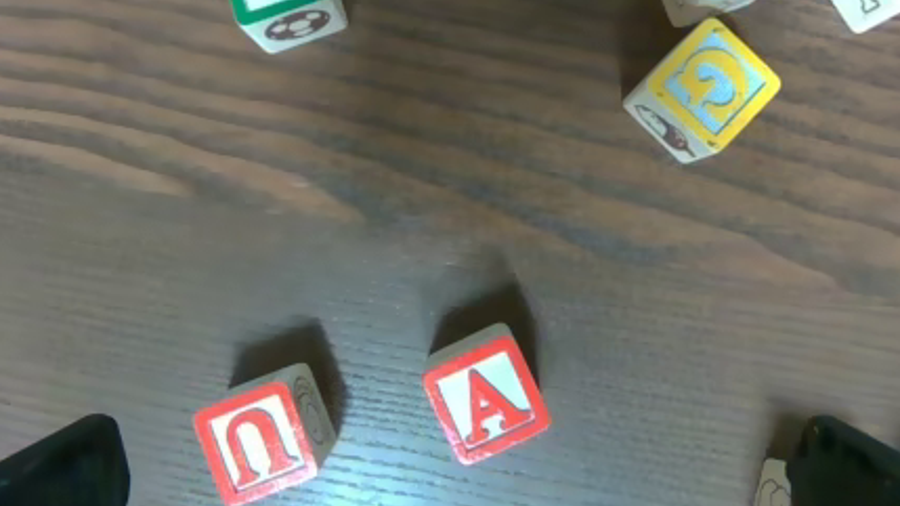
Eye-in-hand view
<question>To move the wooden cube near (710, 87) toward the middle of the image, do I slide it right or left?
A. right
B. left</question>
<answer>B</answer>
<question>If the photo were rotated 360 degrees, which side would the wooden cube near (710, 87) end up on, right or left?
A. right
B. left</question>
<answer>A</answer>
